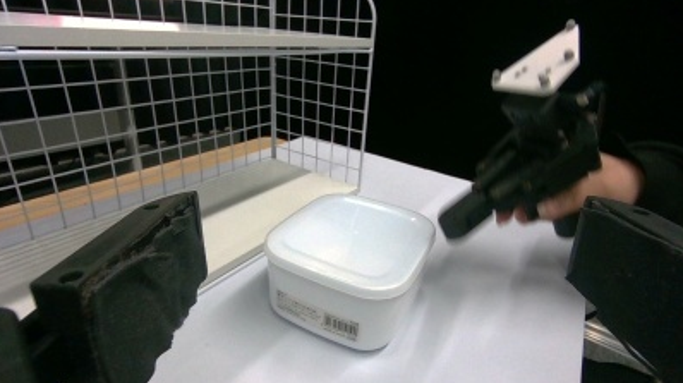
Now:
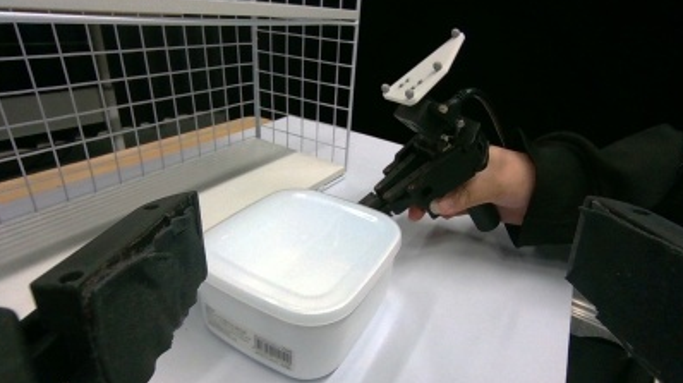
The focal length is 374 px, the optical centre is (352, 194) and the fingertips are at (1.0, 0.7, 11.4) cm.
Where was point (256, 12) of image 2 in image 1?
[275, 43]
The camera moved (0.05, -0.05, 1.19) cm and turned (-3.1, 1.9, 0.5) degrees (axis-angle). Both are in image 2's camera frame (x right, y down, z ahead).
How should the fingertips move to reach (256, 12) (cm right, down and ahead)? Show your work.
In image 1: (275, 43)
Lens distortion: small
Without the rotation = (275, 43) rotated by (3.1, -1.9, -0.5) degrees = (259, 18)
Disparity in y = 18 - 12 = 6 px, too small to triangulate
Estimated depth ≈ 28.9 cm
Right of the camera = (x - centre x) · depth / focal length = (256 - 352) · 28.9 / 374 = -7.4 cm
Down from the camera = (y - centre y) · depth / focal length = (12 - 194) · 28.9 / 374 = -14.1 cm
From the fingertips = (right, down, depth) - fingertips = (-7.4, -14.1, 28.9) - (1.0, 0.7, 11.4) = (-8.4, -14.8, 17.5) cm
Is that point where the fingertips would close? no
